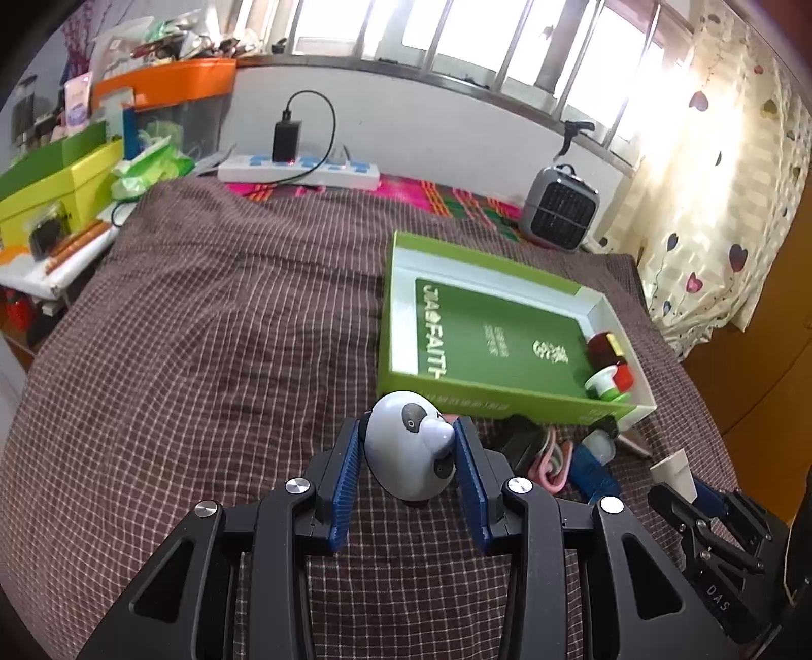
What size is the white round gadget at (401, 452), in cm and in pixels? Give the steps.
Real span ~ 3.3 cm
Endpoints: (374, 476), (442, 418)
Span in pixels = sqrt((442 - 374)**2 + (476 - 418)**2) = 89 px
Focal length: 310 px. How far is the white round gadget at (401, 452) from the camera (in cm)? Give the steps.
Depth = focal length * real span / span in pixels = 310 * 3.3 / 89 = 11.5 cm
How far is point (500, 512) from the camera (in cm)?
7.1
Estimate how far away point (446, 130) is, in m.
0.499
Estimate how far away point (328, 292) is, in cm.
24.8
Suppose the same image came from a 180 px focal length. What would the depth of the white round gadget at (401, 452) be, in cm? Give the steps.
Depth = focal length * real span / span in pixels = 180 * 3.3 / 89 = 6.7 cm
